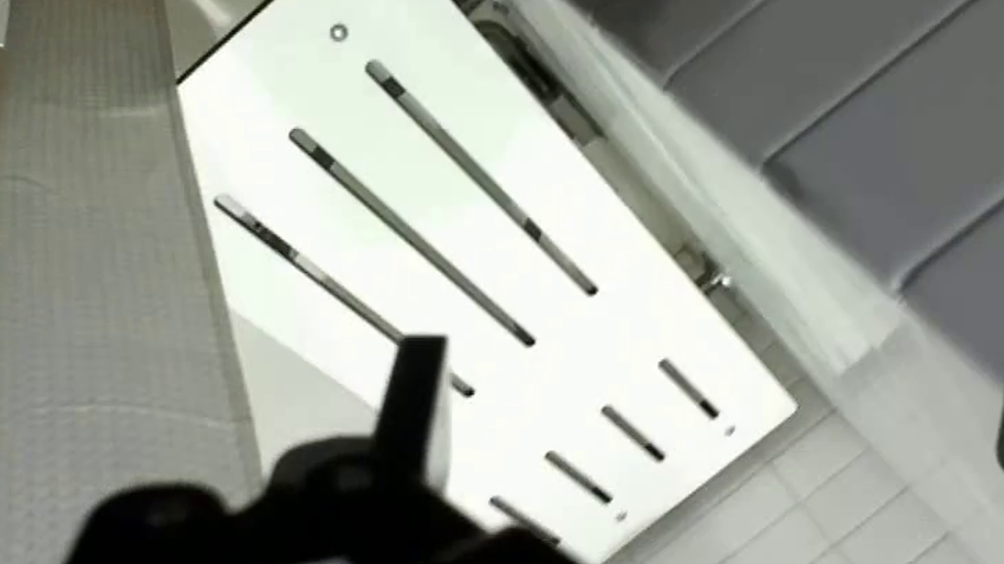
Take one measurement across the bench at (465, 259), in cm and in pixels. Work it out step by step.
True size ~ 34.5 cm
Endpoints: (331, 376), (586, 156)
Size in the image = sqrt((586 - 331)**2 + (376 - 156)**2) = 337 px
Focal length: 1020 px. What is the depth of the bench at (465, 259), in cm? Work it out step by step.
Distance from the camera = focal length * true size / size in the image = 1020 * 34.5 / 337 = 104.4 cm
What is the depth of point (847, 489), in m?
1.304
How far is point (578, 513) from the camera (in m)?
1.315
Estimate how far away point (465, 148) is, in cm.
96.0
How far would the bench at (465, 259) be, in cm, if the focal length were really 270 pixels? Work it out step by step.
Distance from the camera = focal length * true size / size in the image = 270 * 34.5 / 337 = 27.6 cm
